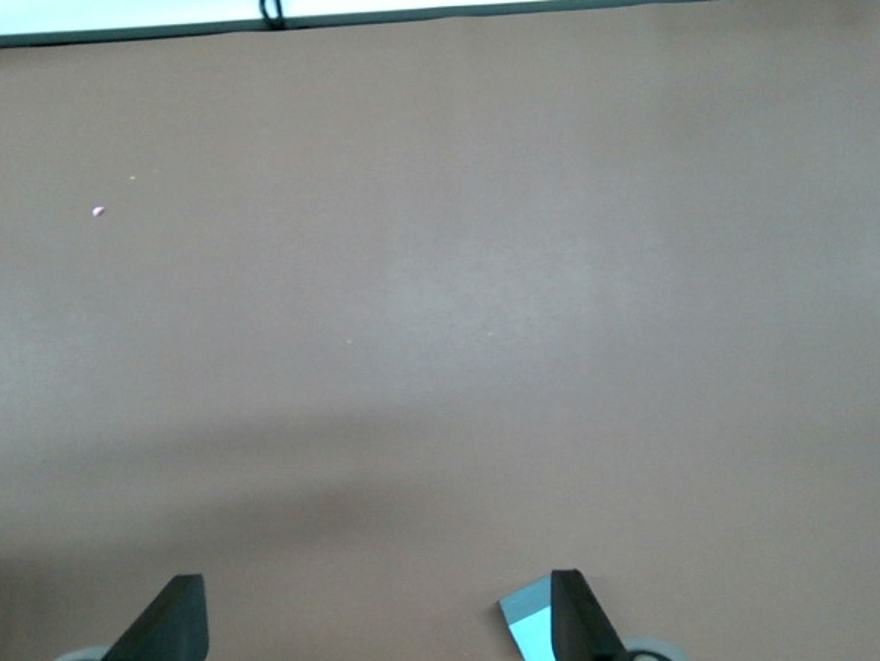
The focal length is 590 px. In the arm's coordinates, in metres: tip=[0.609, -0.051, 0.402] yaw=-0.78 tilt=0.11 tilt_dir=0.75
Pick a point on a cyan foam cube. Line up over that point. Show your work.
Cyan foam cube: at (525, 608)
Where the gripper would land: (403, 424)
Offset right in the image ≈ 0.112 m
Offset up in the image ≈ -0.168 m
Image right, in the arm's axes = (cos(yaw), sin(yaw)) = (cos(-0.78), sin(-0.78)) = (0.711, -0.703)
Image up, in the arm's axes = (-sin(yaw), cos(yaw)) = (0.703, 0.711)
Move = offset right · image right + offset up · image up = 0.112 · (0.711, -0.703) + (-0.168) · (0.703, 0.711) = (-0.038, -0.198) m
New position = tip + move = (0.609, -0.051) + (-0.038, -0.198) = (0.571, -0.249) m
Distance to move = √((-0.038)² + (-0.198)²) = 0.202 m
Lined up before the move (within 0.02 m)? 0.202 ≥ 0.02, so no
